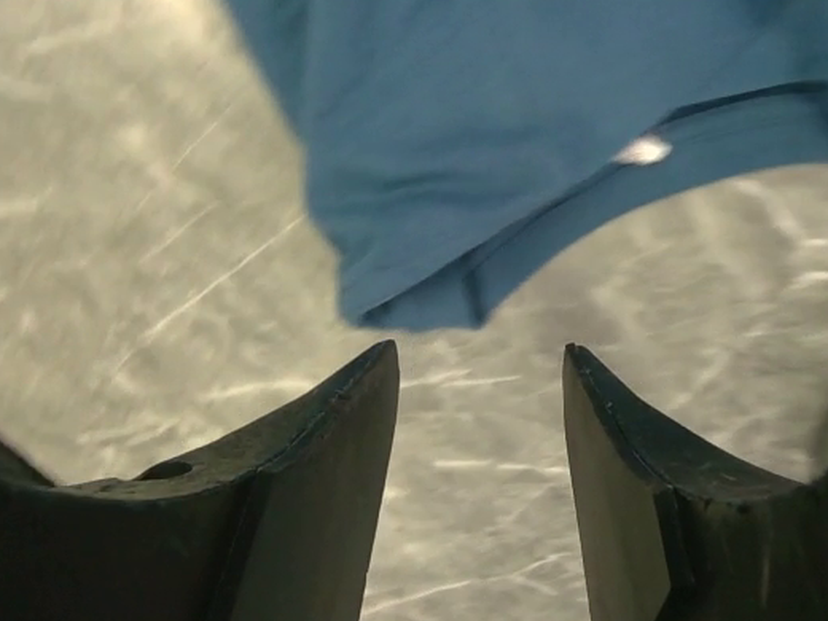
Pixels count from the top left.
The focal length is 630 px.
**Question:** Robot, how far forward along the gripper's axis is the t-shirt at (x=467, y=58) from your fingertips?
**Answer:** 10.9 centimeters

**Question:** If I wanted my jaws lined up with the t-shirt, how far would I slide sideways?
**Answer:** 0.6 centimeters left

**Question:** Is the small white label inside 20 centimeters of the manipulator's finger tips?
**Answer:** yes

